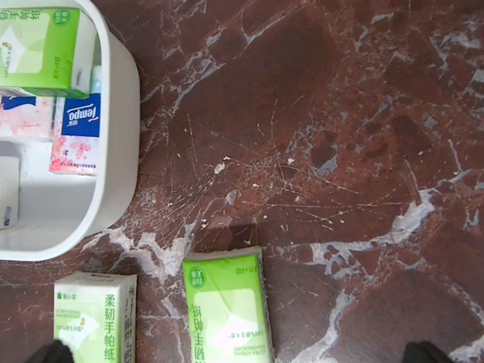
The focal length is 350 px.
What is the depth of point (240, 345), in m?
0.215
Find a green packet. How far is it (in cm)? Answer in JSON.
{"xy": [225, 284], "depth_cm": 22.0}
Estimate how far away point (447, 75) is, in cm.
22.8
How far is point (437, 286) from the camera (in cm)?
22.0
